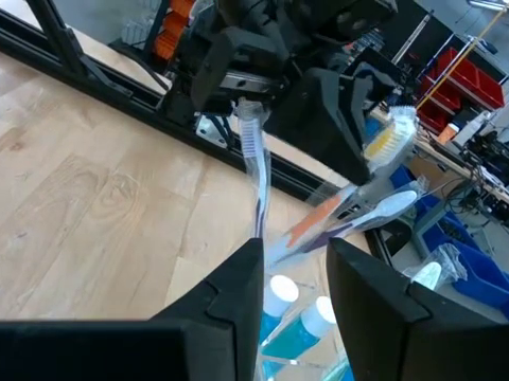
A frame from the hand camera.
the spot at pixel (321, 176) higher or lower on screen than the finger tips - higher
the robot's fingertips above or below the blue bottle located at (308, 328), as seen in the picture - above
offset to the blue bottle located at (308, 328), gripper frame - 23 mm to the right / 124 mm down / 101 mm forward
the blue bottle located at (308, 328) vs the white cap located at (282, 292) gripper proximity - the white cap
